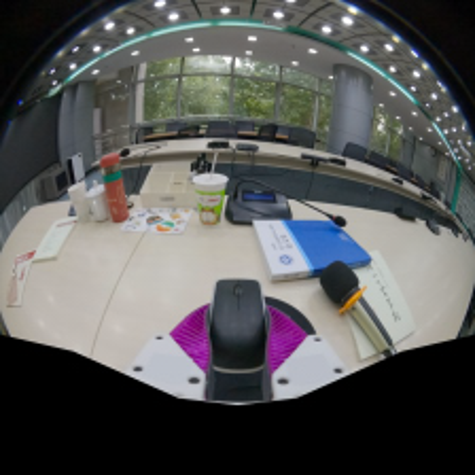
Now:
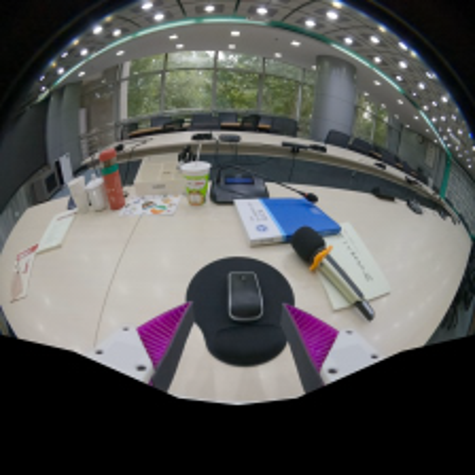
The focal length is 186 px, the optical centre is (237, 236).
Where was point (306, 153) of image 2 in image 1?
[325, 167]
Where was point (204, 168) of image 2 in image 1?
[220, 182]
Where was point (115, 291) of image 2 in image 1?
[109, 325]
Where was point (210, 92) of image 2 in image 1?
[227, 99]
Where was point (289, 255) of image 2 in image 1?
[315, 293]
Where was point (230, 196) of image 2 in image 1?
[248, 215]
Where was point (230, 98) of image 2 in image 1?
[246, 107]
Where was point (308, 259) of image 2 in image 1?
[339, 301]
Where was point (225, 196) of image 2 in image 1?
[243, 214]
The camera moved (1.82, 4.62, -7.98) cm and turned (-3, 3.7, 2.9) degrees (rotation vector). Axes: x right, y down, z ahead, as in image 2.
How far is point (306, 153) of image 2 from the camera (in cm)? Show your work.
Match in image 1: (325, 167)
Lens distortion: too large to triangulate
Depth ≈ 164.3 cm
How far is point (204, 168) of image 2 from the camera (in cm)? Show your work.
Match in image 1: (220, 182)
Lens distortion: small
With the camera's turn undone = (220, 182) rotated by (3, -3.7, -2.9) degrees = (204, 172)
Shift in y = 172 − 168 = 4 px, too small to triangulate
Depth ≈ 51.6 cm
